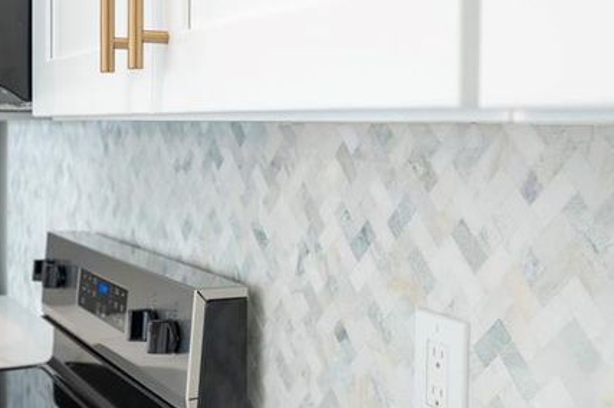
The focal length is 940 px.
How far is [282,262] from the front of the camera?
46.3 inches

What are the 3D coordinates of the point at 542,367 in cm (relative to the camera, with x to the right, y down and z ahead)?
(20, 14, 79)

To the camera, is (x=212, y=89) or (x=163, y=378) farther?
(x=163, y=378)

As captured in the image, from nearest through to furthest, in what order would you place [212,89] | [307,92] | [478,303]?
[307,92]
[212,89]
[478,303]

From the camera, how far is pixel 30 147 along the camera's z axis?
91.0 inches

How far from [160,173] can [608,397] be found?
0.98 metres

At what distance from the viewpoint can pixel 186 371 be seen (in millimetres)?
1175

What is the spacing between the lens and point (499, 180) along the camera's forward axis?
0.84 meters

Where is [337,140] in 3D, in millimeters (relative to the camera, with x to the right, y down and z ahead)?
(34, -72, 1069)

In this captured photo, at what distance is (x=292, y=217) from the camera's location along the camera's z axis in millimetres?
1155

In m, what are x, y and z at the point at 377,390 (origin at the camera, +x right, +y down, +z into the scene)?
(0.08, 0.20, 1.00)

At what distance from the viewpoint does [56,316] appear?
1.70 metres

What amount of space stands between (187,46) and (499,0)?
0.33 metres

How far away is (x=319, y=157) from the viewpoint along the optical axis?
110 centimetres

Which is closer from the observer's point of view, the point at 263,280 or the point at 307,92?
the point at 307,92

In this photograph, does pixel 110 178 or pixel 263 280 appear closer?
pixel 263 280

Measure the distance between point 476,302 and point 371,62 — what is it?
0.41 meters

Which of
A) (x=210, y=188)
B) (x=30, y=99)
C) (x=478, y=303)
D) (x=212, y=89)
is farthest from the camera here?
(x=210, y=188)

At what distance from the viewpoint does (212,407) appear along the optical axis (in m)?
1.19

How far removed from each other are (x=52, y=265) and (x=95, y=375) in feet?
1.02

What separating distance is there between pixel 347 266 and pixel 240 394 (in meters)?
0.29

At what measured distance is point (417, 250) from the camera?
935mm

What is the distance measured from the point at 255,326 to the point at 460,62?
0.83m
